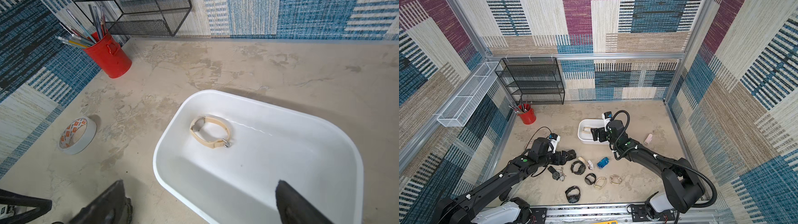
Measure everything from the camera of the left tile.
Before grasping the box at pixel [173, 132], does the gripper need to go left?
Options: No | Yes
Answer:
Yes
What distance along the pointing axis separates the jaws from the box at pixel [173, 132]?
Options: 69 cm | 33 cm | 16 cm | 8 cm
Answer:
16 cm
